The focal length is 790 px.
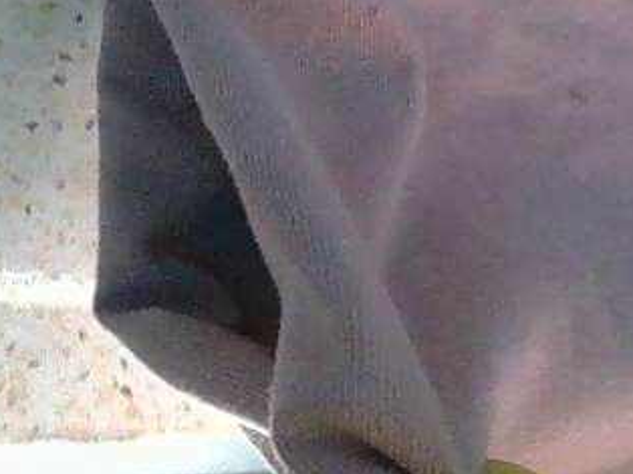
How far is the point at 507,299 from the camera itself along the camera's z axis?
6.53 inches

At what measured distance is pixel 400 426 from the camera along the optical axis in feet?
0.28

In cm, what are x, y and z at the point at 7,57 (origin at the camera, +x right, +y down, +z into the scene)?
(-5.7, -3.3, 15.5)

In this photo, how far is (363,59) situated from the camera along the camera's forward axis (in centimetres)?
15.5

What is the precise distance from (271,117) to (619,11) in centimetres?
13.2

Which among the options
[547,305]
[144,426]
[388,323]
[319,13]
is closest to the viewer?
[388,323]

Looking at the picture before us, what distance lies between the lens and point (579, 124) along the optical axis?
0.19m

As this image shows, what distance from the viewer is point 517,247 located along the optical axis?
17.4 centimetres

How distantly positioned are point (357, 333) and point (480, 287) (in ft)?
0.27

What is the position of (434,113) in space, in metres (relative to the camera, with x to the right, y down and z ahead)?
(0.027, -0.028, 0.176)

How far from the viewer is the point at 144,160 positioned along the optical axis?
0.15 metres

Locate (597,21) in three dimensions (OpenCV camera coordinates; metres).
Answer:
(0.074, -0.057, 0.196)

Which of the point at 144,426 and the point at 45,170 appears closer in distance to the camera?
the point at 45,170

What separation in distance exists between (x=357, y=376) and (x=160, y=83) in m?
0.09

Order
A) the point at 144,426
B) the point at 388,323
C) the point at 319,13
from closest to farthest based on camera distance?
the point at 388,323, the point at 319,13, the point at 144,426

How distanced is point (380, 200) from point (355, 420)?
0.08 meters

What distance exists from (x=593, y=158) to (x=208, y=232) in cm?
10.2

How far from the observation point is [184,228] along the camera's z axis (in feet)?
0.48

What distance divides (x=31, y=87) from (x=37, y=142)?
0.036 ft

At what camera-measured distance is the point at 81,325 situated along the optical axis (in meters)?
0.18

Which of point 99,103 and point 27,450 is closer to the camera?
point 99,103

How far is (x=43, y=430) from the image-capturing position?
0.614 feet

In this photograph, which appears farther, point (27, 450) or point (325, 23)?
point (27, 450)
